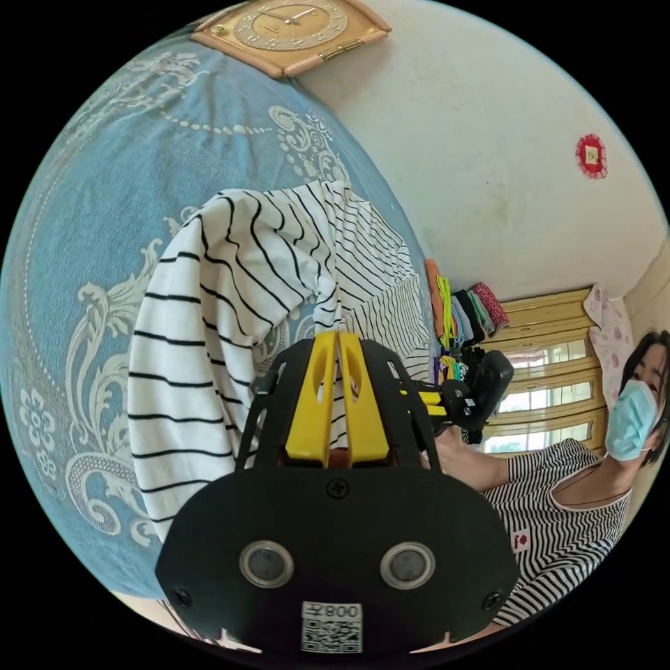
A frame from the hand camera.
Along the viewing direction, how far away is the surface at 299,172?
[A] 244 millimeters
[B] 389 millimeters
A

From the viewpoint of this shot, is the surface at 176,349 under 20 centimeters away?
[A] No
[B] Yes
B

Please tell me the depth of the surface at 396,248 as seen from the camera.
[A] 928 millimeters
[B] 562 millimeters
B

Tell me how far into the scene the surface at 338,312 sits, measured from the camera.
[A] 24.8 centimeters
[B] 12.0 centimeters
A

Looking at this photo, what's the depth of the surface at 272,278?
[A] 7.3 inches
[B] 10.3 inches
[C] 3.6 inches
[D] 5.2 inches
A

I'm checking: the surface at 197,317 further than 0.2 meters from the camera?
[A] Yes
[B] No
B

